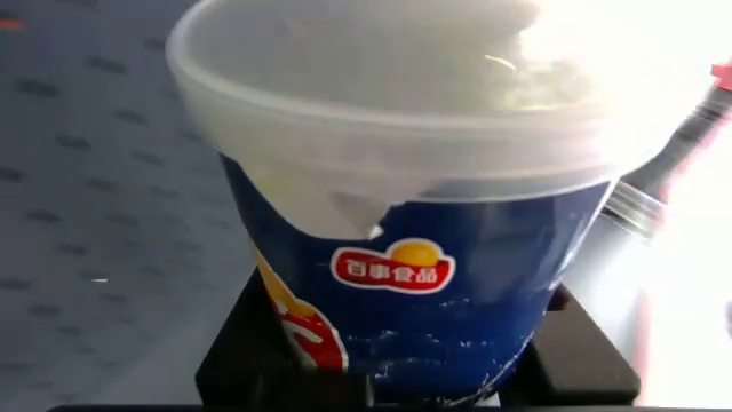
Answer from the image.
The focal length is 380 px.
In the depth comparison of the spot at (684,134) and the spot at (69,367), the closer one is the spot at (69,367).
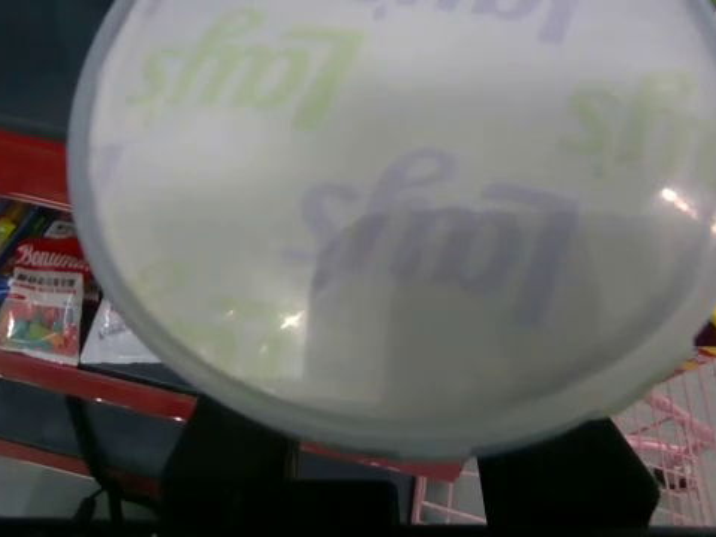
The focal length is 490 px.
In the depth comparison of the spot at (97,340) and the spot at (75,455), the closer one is the spot at (97,340).
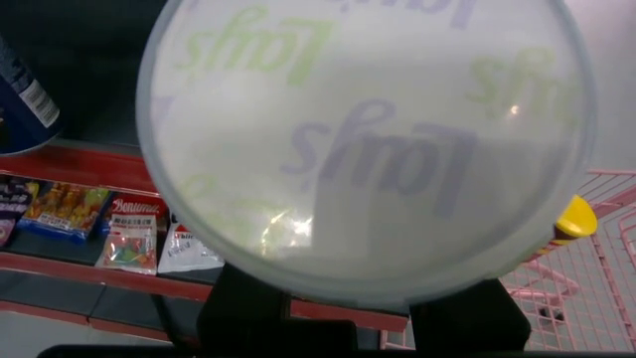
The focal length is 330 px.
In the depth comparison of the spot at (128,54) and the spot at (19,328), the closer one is the spot at (128,54).
